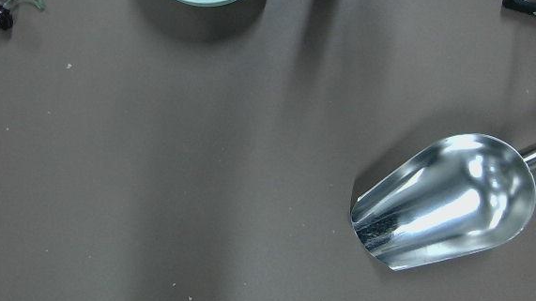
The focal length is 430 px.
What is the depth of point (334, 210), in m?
0.40
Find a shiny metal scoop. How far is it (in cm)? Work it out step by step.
Position in the image: (462, 197)
Edges: (433, 143), (461, 255)
Span in the image = sqrt((461 - 433)**2 + (255 - 143)**2) = 115 px
Actual span ~ 10.0 cm
Depth = focal length * actual span / span in the image = 430 * 10.0 / 115 = 37.4 cm
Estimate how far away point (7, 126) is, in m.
0.42
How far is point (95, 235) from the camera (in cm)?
40.4
